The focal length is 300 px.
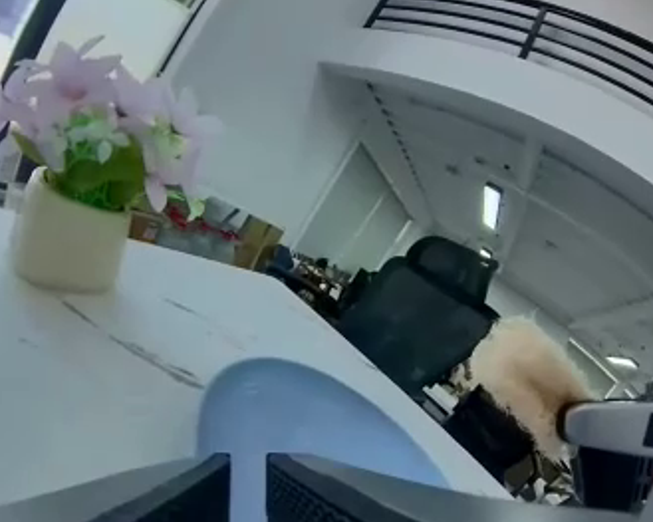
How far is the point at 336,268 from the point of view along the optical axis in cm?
516.3

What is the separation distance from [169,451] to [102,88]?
0.814 ft

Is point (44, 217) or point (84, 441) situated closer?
point (84, 441)

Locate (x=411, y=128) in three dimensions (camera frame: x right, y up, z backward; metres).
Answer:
(1.082, 1.636, -3.702)

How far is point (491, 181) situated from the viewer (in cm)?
339.3

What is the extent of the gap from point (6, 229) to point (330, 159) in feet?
11.922

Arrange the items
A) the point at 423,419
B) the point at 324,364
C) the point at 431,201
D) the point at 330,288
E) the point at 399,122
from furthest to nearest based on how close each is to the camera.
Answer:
the point at 431,201
the point at 330,288
the point at 399,122
the point at 423,419
the point at 324,364

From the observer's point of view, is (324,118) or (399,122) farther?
(399,122)

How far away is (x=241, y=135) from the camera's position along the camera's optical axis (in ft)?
8.437

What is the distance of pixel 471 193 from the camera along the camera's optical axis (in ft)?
13.845

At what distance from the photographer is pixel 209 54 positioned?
2008 millimetres

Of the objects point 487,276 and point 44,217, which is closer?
point 44,217

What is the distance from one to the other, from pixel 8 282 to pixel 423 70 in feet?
9.319

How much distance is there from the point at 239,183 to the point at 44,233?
2.812 meters

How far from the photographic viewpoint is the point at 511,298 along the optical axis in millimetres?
5236

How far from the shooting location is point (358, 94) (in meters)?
3.405

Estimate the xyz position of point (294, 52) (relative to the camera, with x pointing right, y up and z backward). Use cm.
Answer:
(-20.4, 192.0, -254.3)

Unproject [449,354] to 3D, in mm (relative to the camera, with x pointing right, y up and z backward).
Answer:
(390, -277, -906)

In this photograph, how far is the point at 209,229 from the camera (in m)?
2.151

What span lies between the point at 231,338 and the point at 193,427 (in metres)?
0.149

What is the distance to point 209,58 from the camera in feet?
6.645

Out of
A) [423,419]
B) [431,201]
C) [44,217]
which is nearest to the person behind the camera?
[44,217]

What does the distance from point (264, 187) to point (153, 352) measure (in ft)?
9.990
